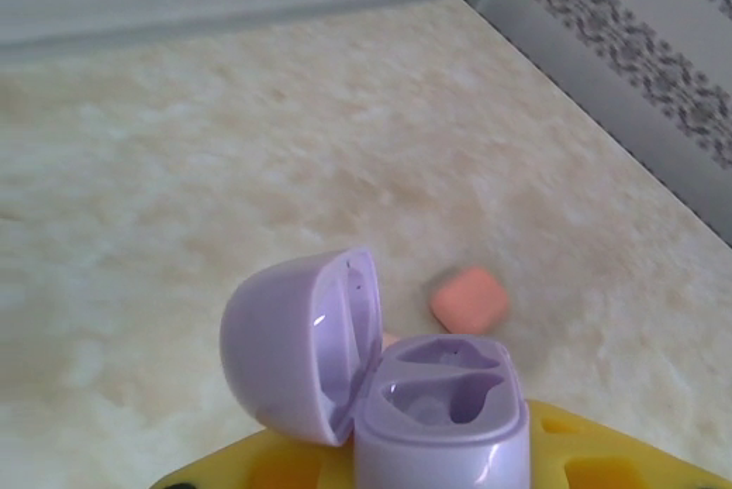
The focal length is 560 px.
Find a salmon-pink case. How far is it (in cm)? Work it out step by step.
Position in the image: (468, 300)
Endpoints: (449, 280), (492, 329)
Size in the image = √((492 - 449)² + (329 - 280)²) = 65 px
Physical size ≈ 4.7 cm
Depth = focal length · physical size / size in the image = 560 · 4.7 / 65 = 40.5 cm
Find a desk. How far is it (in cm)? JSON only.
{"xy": [213, 165], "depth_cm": 39.8}
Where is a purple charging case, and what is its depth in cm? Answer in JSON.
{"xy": [439, 454], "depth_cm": 5.8}
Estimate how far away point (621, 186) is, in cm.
62.9
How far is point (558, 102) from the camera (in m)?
0.69
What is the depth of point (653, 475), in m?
0.07
